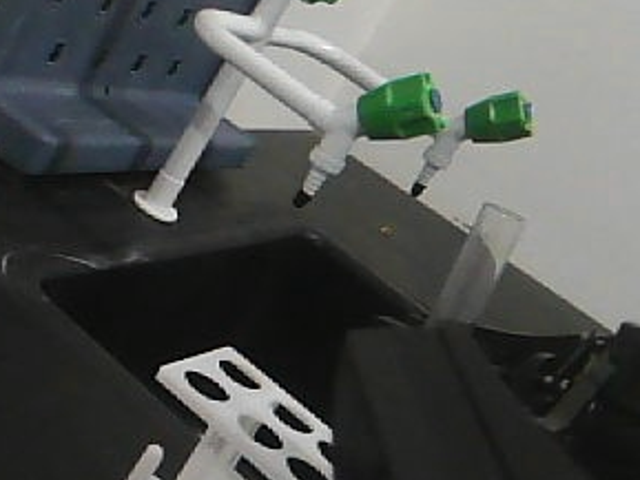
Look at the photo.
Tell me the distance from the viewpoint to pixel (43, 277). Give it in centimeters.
Estimated at 74.1 centimeters.
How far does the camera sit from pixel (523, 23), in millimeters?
Roughly 1491 millimeters.
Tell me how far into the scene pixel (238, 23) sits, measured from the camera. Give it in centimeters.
Pixel (238, 23) sits about 85.8 centimeters away.
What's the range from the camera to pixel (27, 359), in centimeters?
About 64.0 centimeters from the camera.
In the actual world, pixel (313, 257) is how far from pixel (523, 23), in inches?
Around 20.7 inches.
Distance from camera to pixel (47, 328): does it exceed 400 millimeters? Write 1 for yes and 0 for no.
1
